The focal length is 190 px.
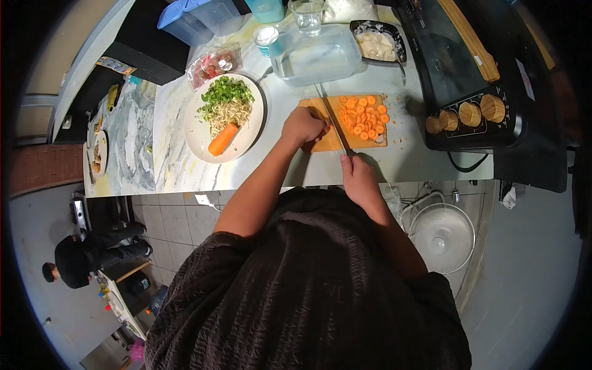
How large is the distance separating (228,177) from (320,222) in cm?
30.0

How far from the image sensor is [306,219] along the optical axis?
33.7 centimetres

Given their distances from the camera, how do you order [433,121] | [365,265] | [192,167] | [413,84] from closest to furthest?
[365,265] → [433,121] → [413,84] → [192,167]

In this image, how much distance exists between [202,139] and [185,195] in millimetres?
1361

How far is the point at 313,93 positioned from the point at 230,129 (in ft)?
0.748

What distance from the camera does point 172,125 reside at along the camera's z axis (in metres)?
0.496

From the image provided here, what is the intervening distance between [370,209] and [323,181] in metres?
0.157

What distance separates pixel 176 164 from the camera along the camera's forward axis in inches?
20.19

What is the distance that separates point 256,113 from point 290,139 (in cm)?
17.7

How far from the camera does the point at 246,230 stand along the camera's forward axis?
0.307 m

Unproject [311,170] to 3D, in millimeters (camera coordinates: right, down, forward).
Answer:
(32, -50, 461)

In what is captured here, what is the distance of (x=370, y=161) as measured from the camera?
439 mm

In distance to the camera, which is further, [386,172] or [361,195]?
[386,172]

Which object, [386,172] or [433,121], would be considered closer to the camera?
[433,121]

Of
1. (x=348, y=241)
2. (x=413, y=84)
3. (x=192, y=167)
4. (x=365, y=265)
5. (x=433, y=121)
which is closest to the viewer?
(x=365, y=265)

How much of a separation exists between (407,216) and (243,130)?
53.15 inches

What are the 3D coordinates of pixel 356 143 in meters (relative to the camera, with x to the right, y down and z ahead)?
(0.138, -0.112, 0.430)

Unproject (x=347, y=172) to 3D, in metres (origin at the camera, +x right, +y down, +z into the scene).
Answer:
(0.099, -0.038, 0.378)

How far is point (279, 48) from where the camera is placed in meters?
0.378

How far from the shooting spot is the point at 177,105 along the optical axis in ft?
1.592

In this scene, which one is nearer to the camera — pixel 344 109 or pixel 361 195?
pixel 361 195

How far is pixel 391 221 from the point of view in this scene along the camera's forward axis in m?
0.337

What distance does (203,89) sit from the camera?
0.451 meters
